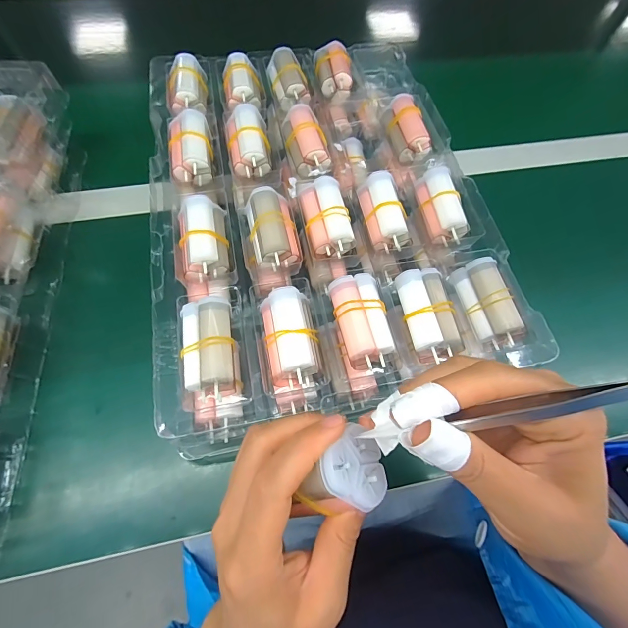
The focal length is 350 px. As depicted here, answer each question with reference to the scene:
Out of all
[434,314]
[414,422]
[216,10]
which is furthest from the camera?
[216,10]

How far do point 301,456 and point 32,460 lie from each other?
23.4cm

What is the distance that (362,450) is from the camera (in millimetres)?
164

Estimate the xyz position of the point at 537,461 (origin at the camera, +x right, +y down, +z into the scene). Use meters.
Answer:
(0.095, 0.063, 0.146)

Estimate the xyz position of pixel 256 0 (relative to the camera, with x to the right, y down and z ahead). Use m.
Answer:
(-0.195, -1.062, 1.169)

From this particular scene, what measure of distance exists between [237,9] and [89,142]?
67.0cm

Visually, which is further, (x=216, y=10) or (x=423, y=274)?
(x=216, y=10)

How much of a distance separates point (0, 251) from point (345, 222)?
0.912 feet

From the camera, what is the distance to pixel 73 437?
264 mm

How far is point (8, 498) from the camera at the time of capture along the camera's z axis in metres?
0.241

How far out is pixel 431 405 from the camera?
14.2 cm

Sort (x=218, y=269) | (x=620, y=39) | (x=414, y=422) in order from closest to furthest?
1. (x=414, y=422)
2. (x=218, y=269)
3. (x=620, y=39)

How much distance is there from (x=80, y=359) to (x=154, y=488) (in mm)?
127

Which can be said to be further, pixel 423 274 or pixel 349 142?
pixel 349 142

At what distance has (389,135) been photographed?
1.110ft

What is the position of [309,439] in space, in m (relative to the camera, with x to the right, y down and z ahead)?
(-0.002, 0.055, 0.152)

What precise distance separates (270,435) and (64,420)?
7.93 inches

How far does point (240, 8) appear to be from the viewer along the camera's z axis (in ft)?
3.780

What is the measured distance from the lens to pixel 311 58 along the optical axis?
0.392 m

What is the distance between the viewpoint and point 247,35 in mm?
1200

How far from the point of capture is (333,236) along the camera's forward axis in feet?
0.902

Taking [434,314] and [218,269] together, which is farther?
[218,269]

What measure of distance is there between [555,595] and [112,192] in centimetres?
48.1
